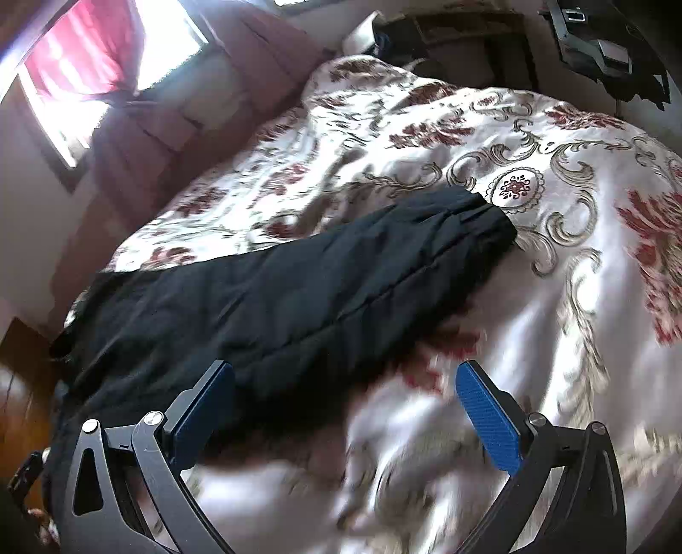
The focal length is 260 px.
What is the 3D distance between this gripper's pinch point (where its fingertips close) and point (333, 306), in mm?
44

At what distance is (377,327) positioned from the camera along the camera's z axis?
15.3 cm

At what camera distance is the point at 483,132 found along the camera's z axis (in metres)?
0.269

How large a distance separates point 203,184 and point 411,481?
0.922 meters

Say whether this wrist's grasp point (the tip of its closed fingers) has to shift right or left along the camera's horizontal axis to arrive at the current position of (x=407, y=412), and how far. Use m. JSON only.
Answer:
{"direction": "right", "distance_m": 0.036}

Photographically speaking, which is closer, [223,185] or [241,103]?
[223,185]

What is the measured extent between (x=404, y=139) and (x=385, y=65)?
0.598 m

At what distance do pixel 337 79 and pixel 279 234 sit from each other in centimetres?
72.8

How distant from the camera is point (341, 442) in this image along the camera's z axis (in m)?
0.135

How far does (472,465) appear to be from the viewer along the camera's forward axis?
0.335ft

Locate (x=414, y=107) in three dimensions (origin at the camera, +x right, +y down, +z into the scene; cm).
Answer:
(14.8, -36.9, 43.5)

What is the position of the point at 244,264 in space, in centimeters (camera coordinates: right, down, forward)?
(-8.4, -1.9, 21.4)

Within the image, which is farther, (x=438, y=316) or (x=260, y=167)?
(x=260, y=167)

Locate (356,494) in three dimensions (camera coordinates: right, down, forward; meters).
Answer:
(0.008, 0.117, 0.116)

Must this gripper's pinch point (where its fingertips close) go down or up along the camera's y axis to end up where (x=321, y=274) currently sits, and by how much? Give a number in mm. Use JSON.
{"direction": "up", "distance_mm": 46}

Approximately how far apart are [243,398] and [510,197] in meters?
0.259

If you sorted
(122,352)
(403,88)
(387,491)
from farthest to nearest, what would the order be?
(403,88)
(122,352)
(387,491)

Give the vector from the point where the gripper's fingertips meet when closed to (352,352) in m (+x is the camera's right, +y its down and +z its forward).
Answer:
(0.004, 0.001, 0.021)

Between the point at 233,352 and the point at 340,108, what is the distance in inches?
23.13

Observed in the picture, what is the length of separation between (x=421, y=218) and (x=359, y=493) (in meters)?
0.190

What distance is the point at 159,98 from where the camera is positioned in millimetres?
655

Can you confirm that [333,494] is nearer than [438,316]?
Yes

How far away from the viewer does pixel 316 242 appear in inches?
8.47

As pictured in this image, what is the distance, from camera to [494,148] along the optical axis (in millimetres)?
238

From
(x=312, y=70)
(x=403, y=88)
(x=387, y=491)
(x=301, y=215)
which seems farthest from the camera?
(x=312, y=70)

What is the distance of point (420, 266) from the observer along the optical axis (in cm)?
16.1

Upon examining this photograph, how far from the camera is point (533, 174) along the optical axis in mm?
189
